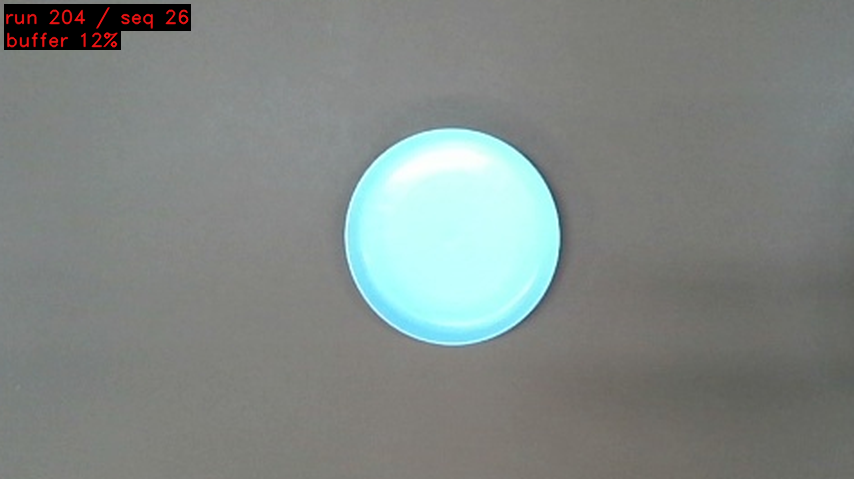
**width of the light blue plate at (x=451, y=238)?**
18.7 cm.

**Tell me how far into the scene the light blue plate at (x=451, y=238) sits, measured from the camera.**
61.2 cm.

